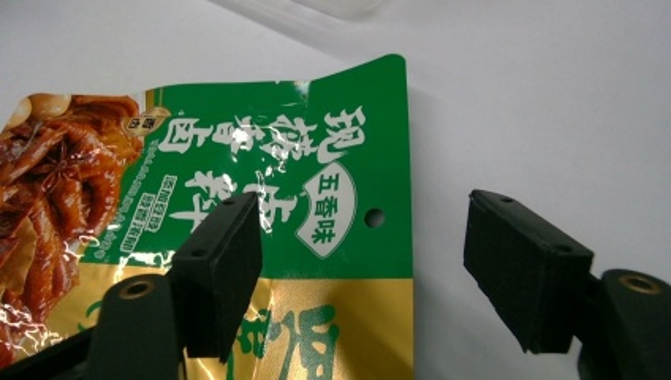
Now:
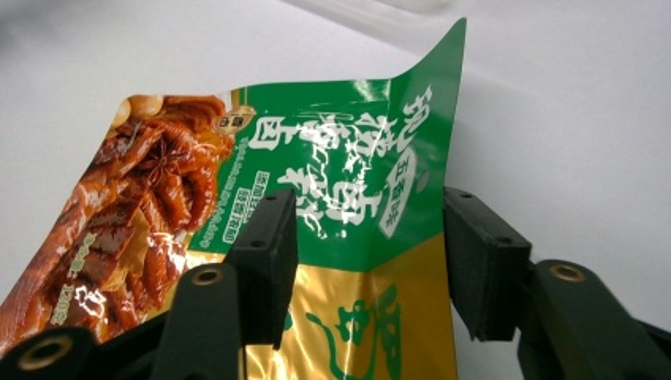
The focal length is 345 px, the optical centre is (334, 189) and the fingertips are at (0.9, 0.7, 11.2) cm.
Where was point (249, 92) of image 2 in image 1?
[164, 93]
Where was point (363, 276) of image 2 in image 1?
[268, 283]
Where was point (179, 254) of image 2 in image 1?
[69, 266]
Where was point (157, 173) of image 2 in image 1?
[53, 178]
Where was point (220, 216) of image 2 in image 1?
[120, 223]
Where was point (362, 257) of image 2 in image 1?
[273, 263]
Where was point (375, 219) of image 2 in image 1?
[288, 225]
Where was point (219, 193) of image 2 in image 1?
[121, 199]
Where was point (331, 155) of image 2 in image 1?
[243, 158]
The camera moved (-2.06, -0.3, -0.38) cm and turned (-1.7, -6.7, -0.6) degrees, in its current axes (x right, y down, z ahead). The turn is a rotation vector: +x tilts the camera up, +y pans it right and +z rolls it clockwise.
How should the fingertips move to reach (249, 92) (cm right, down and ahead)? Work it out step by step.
Match in image 1: (164, 93)
Lens distortion: small
Without the rotation = (164, 93) rotated by (1.7, 6.7, 0.6) degrees = (211, 85)
Parallax in x = 211 - 249 = -38 px
Pixels from centre = 211 - 334 = -123 px
Depth = (focal length * move right - pixels from centre * move ahead) / parallax = (345 * (-2.06) - (-123) * (-0.38)) / (-38) = (-710.7 - 46.74) / (-38) = -757.44 / (-38) = 19.9 cm
Right of the camera = (x - centre x) * depth / focal length = (249 - 334) * 19.9 / 345 = -4.9 cm
Down from the camera = (y - centre y) * depth / focal length = (92 - 189) * 19.9 / 345 = -5.6 cm
From the fingertips = (right, down, depth) - fingertips = (-4.9, -5.6, 19.9) - (0.9, 0.7, 11.2) = (-5.8, -6.3, 8.7) cm
Between the fingers? no
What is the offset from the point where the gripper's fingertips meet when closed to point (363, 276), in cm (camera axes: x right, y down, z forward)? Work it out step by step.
Match in image 1: (268, 283)
Lens distortion: small
Without the rotation = (268, 283) rotated by (1.7, 6.7, 0.6) degrees = (309, 270)
Parallax in x = 309 - 363 = -54 px
Pixels from centre = 309 - 334 = -25 px
Depth = (focal length * move right - pixels from centre * move ahead) / parallax = (345 * (-2.06) - (-25) * (-0.38)) / (-54) = (-710.7 - 9.5) / (-54) = -720.2 / (-54) = 13.3 cm
Right of the camera = (x - centre x) * depth / focal length = (363 - 334) * 13.3 / 345 = 1.1 cm
Down from the camera = (y - centre y) * depth / focal length = (276 - 189) * 13.3 / 345 = 3.4 cm
From the fingertips = (right, down, depth) - fingertips = (1.1, 3.4, 13.3) - (0.9, 0.7, 11.2) = (0.2, 2.7, 2.1) cm
Between the fingers? no
